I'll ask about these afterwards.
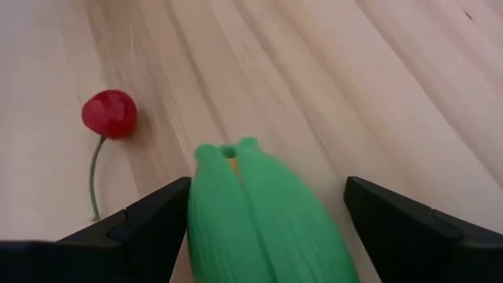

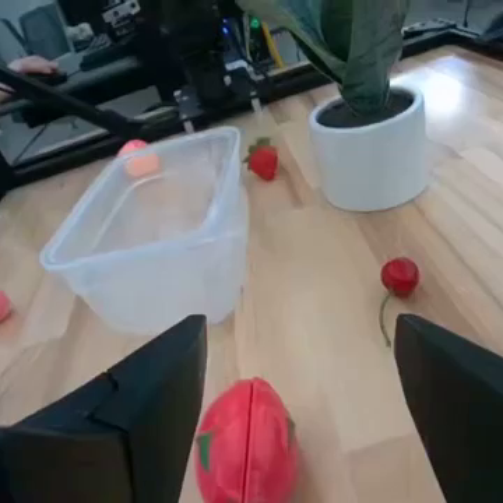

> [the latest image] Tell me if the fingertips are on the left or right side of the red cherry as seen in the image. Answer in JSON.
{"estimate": "left"}
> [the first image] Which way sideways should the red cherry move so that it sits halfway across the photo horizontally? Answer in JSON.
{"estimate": "right"}
